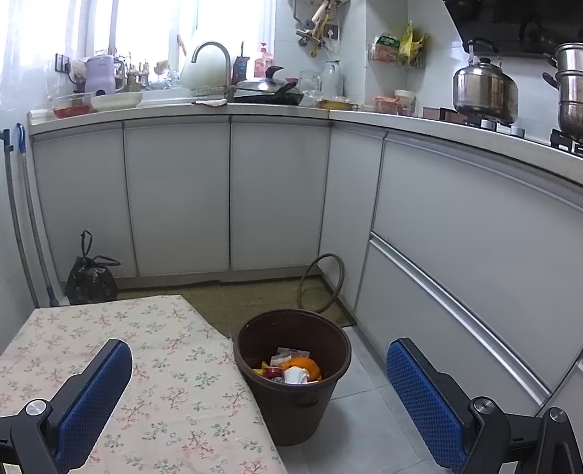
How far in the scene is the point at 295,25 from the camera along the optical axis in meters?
1.454

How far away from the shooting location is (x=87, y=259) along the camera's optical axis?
95.9 centimetres

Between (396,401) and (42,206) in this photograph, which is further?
(42,206)

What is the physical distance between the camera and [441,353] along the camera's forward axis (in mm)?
647

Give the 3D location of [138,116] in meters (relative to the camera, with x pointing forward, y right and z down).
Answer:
(0.941, -0.532, -0.439)

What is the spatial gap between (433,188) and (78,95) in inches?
53.71

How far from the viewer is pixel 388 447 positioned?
662 millimetres

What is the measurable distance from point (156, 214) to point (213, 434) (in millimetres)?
897

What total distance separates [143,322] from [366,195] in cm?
76.9

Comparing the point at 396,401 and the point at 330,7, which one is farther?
the point at 330,7

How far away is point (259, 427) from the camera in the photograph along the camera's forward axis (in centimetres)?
46.3

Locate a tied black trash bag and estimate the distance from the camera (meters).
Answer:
[91,277], 0.948 meters

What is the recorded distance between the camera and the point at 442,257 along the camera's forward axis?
2.182 ft

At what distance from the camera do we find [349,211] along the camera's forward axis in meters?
1.116

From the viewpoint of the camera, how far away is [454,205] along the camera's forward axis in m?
0.617

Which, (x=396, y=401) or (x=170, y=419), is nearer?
(x=170, y=419)

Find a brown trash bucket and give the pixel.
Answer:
[292,382]

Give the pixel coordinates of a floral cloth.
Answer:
(158, 402)

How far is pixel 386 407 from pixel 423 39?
1.572 m

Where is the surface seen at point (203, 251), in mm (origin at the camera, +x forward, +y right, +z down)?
(1241, -365, 59)
